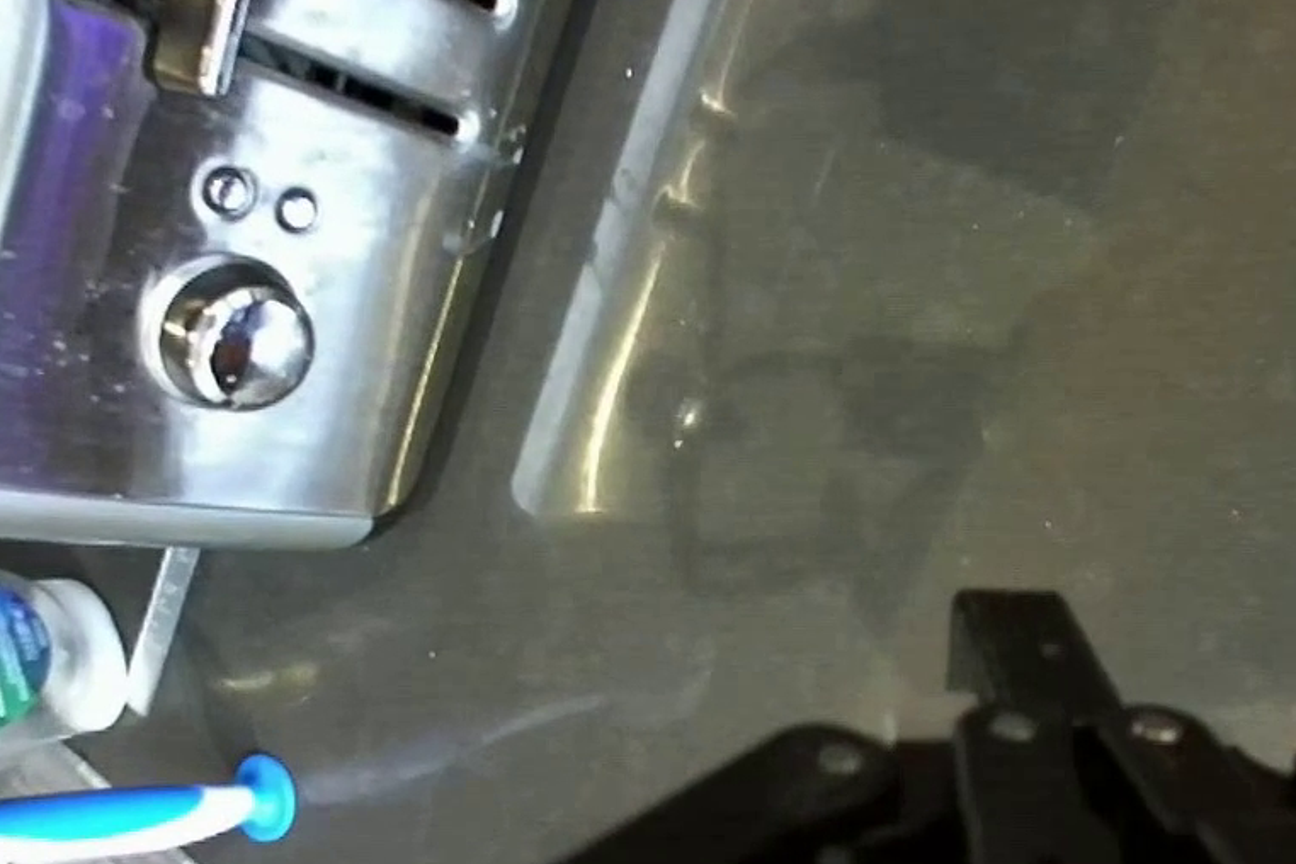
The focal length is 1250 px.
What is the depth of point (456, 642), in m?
0.405
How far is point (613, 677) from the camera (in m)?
0.376
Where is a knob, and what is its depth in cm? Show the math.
Pixel: (237, 342)
Opposite edges: (235, 262), (235, 409)
Span in pixels = 409 − 262 = 147 px
Physical span ≈ 3.6 cm
Distance from the camera = focal length × physical span ÷ span in pixels = 1250 × 3.6 ÷ 147 = 30.6 cm
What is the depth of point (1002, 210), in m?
0.316
